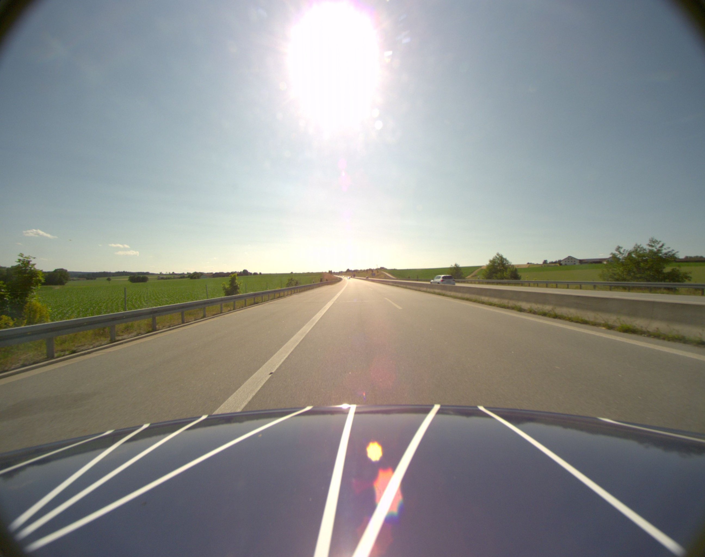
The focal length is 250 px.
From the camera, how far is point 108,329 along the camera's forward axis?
630 centimetres

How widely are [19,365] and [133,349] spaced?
69.4 inches

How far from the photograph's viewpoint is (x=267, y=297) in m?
19.4

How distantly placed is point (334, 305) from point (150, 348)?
9.55 m

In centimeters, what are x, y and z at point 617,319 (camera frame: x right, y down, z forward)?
(687, 99, 646)

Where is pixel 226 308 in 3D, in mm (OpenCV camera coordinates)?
(-7332, 1535, 14232)

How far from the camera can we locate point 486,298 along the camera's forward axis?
1304cm

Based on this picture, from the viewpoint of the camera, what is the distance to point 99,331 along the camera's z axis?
6074 millimetres

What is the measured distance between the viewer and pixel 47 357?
513 centimetres

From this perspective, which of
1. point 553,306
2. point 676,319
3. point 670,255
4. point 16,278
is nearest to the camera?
point 676,319

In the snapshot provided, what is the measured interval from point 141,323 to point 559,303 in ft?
43.4

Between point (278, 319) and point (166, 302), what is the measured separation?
54794 mm

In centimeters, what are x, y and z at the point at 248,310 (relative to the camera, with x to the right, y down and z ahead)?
(-602, 164, 1414)

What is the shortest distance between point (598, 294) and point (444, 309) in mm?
14425

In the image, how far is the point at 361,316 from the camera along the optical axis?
1035cm

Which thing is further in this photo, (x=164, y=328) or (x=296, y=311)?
(x=296, y=311)

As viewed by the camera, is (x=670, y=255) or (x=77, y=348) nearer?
(x=77, y=348)

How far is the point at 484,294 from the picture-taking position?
1326 cm

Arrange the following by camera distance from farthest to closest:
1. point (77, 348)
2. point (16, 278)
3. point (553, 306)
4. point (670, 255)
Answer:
point (670, 255) > point (16, 278) > point (553, 306) > point (77, 348)

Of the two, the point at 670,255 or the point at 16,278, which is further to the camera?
the point at 670,255

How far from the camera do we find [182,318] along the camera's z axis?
10888 millimetres

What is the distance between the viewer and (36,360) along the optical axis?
5.37m

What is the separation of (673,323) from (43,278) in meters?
19.6
